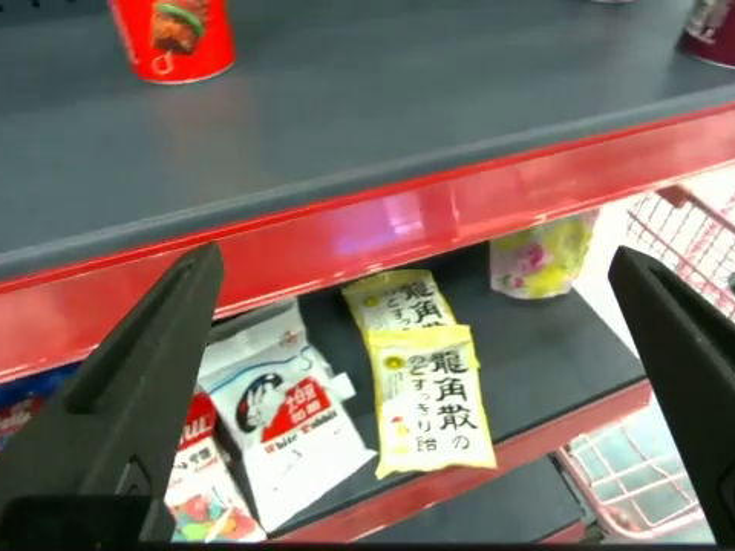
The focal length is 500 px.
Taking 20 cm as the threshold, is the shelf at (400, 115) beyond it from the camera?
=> yes
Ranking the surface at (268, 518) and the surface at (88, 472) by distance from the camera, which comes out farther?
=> the surface at (268, 518)
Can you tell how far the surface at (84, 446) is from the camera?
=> 7.3 cm
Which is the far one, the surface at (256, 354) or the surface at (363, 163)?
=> the surface at (256, 354)
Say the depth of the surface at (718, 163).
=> 30.7 cm
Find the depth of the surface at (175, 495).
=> 51.5 cm
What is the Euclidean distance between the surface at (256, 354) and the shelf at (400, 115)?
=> 40.8 cm
